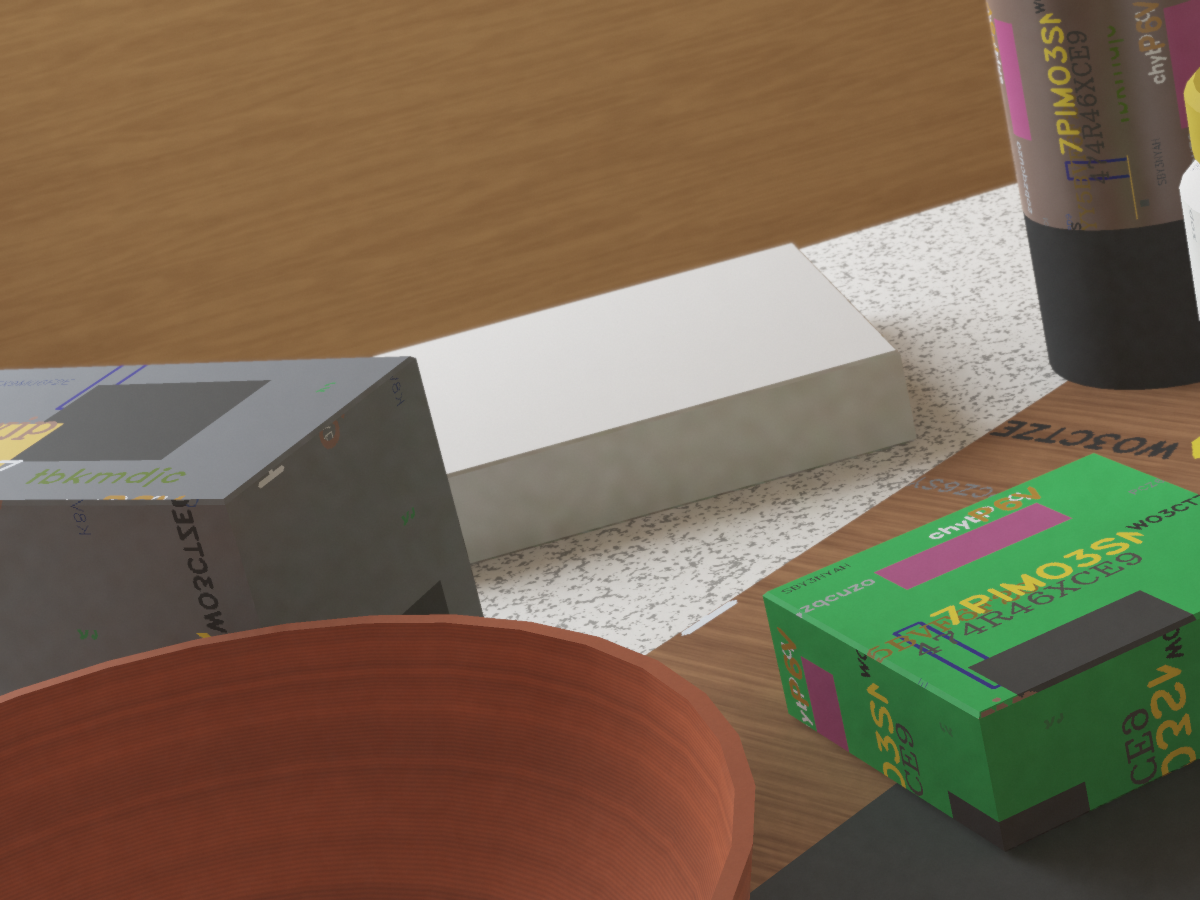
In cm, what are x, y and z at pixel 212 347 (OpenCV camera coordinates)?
(-39.2, -10.4, 280.5)

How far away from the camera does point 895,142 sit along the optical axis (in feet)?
9.478

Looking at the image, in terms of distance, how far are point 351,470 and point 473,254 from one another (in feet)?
7.593

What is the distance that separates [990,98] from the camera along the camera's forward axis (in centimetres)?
289.5

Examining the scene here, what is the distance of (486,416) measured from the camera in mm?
664

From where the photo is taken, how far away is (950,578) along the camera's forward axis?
513 mm

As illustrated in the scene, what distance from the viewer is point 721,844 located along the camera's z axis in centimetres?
40.6

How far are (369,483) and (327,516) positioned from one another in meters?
0.015

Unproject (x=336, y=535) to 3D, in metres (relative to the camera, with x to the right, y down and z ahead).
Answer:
(-0.050, 0.016, 0.523)

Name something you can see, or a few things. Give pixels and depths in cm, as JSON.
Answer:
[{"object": "box", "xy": [1011, 649], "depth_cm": 48.1}]

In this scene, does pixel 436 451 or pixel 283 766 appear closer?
pixel 283 766

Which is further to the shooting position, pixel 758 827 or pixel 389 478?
pixel 389 478

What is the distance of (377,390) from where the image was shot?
535mm

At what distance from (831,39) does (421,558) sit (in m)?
2.350

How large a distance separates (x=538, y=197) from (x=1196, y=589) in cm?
236.3

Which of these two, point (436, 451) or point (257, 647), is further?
point (436, 451)

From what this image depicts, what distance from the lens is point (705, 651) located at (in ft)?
1.872

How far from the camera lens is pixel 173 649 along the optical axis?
48.6 centimetres
